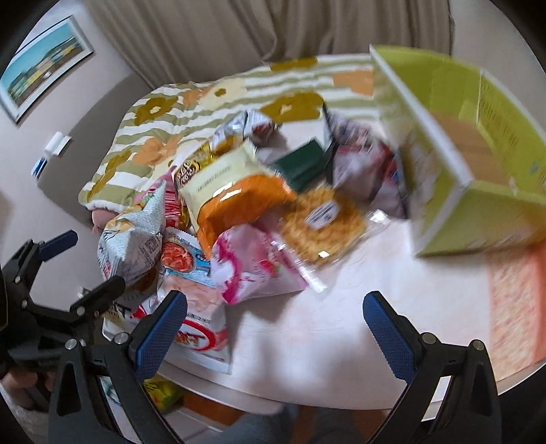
Input: depth from camera for point (215,109)
Tell me briefly.
Output: Around 80.5 centimeters.
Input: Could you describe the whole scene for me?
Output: A pile of wrapped items in clear and colourful packaging sits on a shiny pale table, partly on a striped cloth with a leaf-like pattern. A large green open container stands on the right, and a black gripper with dark rounded fingertips reaches in from the bottom. A grey curtain and a wall with a framed picture are in the background.
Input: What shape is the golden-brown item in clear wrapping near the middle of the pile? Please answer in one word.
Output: Round
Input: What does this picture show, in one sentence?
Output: A black robotic gripper is in front of a heap of wrapped packages on a table, next to a green container.
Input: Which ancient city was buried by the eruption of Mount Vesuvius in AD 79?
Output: Pompeii
Input: What's farther from the viewpoint: point (138,94) or the table at (341,324)? Tell me briefly.
Output: Point (138,94) is further away.
